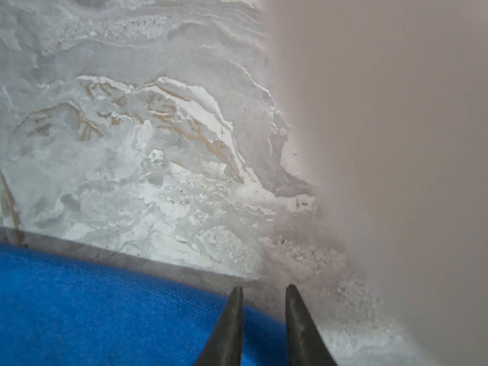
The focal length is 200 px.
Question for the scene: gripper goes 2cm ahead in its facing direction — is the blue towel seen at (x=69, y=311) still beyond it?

No.

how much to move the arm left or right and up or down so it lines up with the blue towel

Left 10.7cm and down 2.5cm.

